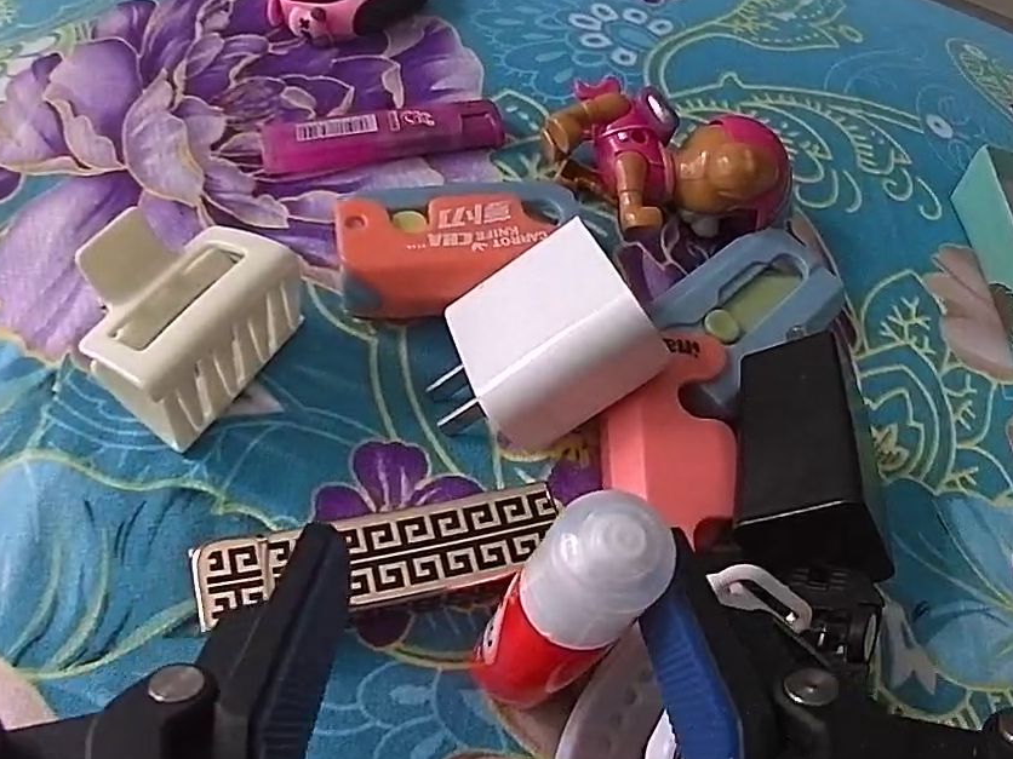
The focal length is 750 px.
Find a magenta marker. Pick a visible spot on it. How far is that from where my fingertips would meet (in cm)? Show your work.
Where the fingertips would meet: at (485, 541), depth: about 13.1 cm
Magenta marker: at (383, 131), depth: about 23.6 cm
Ahead = object depth - fingertip depth = 23.6 - 13.1 = 10.5 cm
Right of the fingertips: about -3.4 cm
Down from the fingertips: about -10.6 cm
Distance = sqrt(ahead^2 + right^2 + down^2) = sqrt(10.5^2 + (-3.4)^2 + (-10.6)^2) = 15.3 cm
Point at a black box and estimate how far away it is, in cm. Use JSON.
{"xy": [807, 452], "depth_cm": 15.0}
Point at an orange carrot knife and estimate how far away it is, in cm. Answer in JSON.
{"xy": [450, 252], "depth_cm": 19.5}
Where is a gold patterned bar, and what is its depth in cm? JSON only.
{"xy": [377, 561], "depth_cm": 15.0}
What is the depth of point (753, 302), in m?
0.206
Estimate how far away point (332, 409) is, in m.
0.186
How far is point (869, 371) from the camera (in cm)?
21.3
